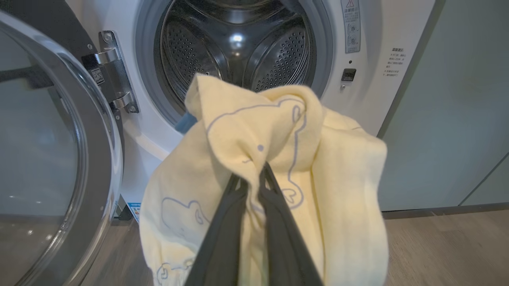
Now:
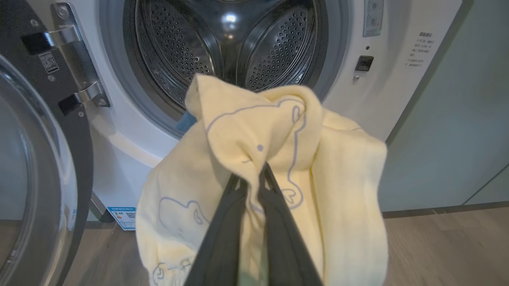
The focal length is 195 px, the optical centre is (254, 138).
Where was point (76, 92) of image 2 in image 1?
[114, 100]
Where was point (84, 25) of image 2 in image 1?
[123, 47]
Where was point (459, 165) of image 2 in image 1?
[448, 165]
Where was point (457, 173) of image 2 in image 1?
[448, 173]
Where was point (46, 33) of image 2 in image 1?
[96, 54]
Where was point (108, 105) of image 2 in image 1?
[137, 111]
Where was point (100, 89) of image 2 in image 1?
[132, 98]
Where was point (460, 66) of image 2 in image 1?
[433, 74]
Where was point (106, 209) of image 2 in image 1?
[126, 205]
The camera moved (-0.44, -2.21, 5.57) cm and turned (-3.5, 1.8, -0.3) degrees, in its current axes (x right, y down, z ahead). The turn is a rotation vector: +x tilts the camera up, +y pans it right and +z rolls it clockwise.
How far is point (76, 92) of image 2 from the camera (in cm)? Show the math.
Same point in image 1: (114, 100)
Lens distortion: too large to triangulate
Depth: about 24.4 cm
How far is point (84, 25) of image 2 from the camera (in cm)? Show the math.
Same point in image 1: (123, 47)
Lens distortion: too large to triangulate
Depth: about 22.4 cm
